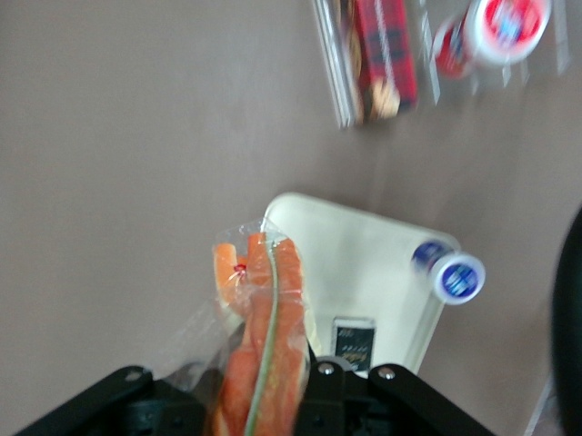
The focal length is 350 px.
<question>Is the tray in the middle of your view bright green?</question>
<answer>No, it's cream-coloured.</answer>
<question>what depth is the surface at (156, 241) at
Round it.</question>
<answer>Roughly 45 centimetres from the viewpoint.</answer>
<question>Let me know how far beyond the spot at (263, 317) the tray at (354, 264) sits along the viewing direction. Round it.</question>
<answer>Roughly 33 centimetres.</answer>
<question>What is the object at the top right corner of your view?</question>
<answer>It is a small container with a white cap that has a red and blue design on top.</answer>
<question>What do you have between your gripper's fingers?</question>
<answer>A clear bag of orange items</answer>
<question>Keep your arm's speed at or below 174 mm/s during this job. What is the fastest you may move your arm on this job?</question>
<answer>You may move your arm at up to 174 mm/s.</answer>
